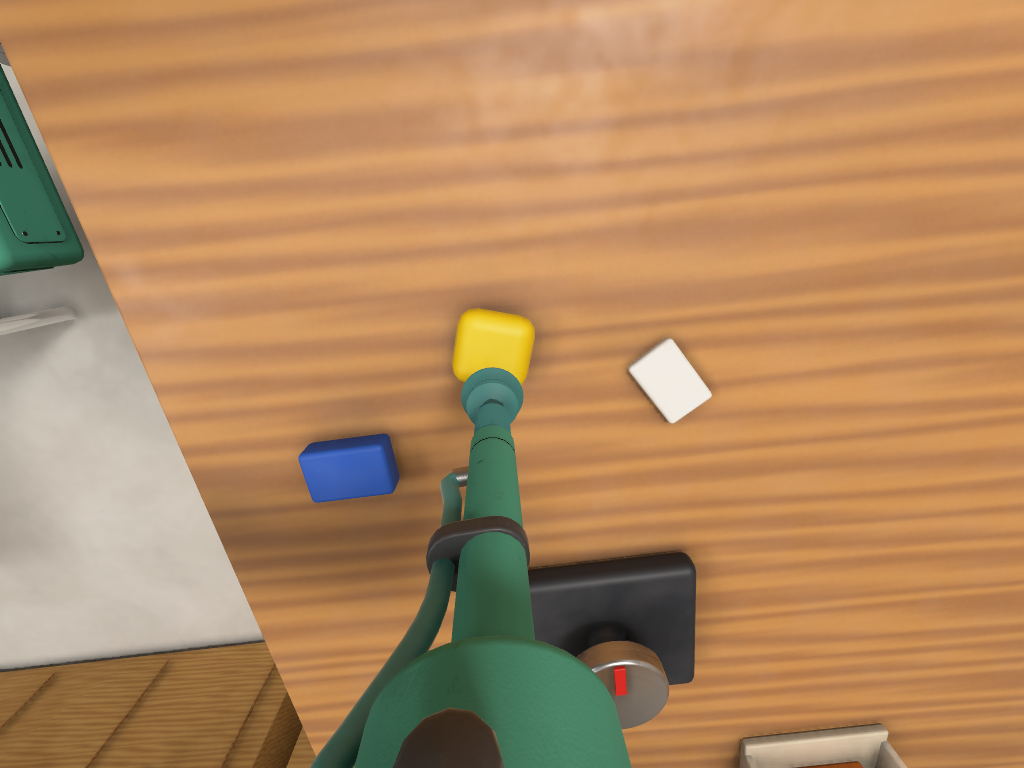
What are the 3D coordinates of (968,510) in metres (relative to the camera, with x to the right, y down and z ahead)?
(0.364, 0.101, 0.349)

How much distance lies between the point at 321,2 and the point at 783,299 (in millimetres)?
319

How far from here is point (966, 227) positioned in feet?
0.900

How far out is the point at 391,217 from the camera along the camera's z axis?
0.266 meters

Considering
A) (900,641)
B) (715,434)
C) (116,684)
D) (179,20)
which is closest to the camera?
(179,20)

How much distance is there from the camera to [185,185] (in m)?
0.258

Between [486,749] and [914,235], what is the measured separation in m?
0.368

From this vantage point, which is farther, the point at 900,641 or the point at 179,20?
the point at 900,641

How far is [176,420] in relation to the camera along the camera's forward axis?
1.013 feet

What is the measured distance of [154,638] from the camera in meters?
1.610

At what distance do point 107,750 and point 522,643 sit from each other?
202.1 centimetres

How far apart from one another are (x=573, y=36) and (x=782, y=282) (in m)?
0.193

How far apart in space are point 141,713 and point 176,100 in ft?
6.399

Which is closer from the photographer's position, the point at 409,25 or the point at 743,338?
the point at 409,25

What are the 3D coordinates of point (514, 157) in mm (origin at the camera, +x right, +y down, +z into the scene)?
(1, -132, 256)

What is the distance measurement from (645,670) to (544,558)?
10.2cm

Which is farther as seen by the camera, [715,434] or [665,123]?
[715,434]

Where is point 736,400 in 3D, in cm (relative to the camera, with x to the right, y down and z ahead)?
(16.0, 1.2, 31.2)

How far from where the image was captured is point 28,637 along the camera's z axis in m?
1.597

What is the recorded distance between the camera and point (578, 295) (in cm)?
28.4

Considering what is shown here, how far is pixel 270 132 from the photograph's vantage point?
0.817 feet

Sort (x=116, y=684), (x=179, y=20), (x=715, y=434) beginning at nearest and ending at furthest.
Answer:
1. (x=179, y=20)
2. (x=715, y=434)
3. (x=116, y=684)

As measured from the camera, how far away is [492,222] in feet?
0.879
